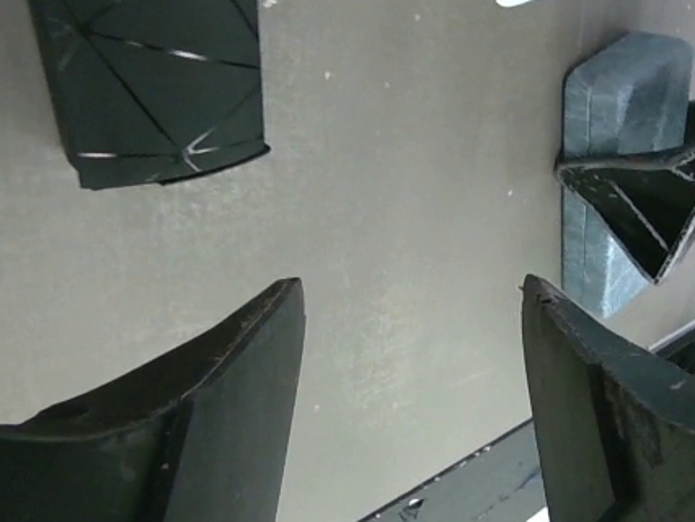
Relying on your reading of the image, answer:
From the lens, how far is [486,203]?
12.34 inches

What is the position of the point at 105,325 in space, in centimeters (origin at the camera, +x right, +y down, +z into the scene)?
(-8.0, 2.1, 22.2)

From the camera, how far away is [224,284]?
24.3cm

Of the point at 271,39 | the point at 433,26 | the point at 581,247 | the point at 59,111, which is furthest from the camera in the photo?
the point at 581,247

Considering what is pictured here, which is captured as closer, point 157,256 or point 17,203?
point 17,203

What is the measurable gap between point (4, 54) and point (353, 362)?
19.7 cm

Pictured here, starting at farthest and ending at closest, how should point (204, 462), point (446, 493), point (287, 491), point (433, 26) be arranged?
point (446, 493), point (287, 491), point (433, 26), point (204, 462)

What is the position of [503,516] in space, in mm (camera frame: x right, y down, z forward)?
(119, 193, 489)

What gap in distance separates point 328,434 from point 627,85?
22.1 cm

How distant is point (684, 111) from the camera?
12.48 inches

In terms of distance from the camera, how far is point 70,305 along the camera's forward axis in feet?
0.69

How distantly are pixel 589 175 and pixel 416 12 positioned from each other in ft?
0.44

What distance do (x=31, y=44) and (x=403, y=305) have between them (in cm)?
19.6

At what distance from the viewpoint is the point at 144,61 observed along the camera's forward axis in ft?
0.51

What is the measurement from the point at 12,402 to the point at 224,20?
140 mm

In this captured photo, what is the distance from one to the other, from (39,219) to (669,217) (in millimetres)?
252

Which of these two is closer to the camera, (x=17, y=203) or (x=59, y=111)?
(x=59, y=111)

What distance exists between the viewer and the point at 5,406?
0.707 ft

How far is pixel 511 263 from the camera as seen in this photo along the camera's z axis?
0.35 metres

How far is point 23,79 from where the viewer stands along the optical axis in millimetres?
173

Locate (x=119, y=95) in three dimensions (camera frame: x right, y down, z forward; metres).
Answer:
(-0.055, -0.040, 0.157)

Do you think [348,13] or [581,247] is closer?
[348,13]

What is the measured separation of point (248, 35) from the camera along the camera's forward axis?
0.17 metres
